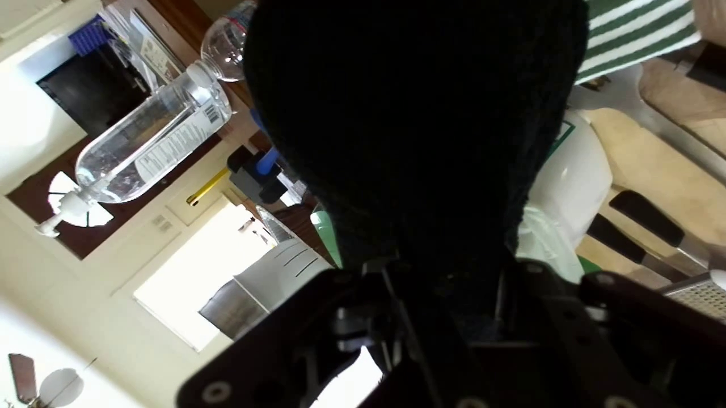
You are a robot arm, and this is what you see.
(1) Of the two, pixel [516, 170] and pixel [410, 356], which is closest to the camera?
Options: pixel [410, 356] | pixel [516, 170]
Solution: pixel [410, 356]
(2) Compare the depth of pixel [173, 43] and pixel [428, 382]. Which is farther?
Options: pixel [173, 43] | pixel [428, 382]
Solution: pixel [173, 43]
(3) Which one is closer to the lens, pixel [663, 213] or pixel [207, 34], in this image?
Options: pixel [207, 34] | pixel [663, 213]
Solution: pixel [663, 213]
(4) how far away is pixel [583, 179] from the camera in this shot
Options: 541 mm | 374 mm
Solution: 374 mm
